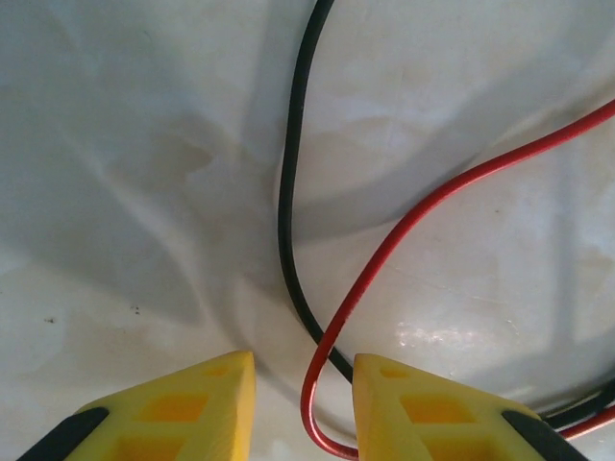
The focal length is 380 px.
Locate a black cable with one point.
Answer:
(285, 192)

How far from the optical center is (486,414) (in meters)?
0.064

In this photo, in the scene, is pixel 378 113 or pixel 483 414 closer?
pixel 483 414

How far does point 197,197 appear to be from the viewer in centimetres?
8.8

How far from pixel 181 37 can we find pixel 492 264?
0.091 m

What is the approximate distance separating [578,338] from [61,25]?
149 mm

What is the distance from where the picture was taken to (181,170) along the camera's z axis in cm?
8.6

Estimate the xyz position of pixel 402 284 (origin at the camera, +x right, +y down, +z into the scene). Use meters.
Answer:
(0.026, 0.013, 0.097)

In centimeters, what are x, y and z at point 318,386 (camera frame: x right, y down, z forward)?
(0.5, 4.2, 10.3)

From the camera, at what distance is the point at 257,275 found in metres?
0.094

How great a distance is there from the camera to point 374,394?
7.2 centimetres

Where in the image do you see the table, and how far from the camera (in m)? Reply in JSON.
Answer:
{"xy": [115, 144], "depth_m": 0.084}

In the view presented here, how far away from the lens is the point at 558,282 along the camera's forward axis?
99 mm

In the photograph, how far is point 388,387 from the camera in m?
0.073

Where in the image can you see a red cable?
[384, 248]

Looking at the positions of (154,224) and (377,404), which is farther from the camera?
(154,224)

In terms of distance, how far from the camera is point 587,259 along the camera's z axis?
3.87 inches

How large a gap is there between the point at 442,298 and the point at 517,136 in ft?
0.143

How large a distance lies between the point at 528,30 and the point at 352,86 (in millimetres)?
41

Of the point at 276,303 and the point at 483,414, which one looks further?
the point at 276,303
